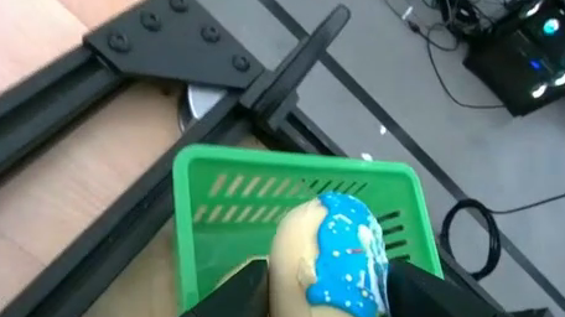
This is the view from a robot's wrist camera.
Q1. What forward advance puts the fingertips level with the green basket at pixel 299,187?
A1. Approx. 6.9 cm

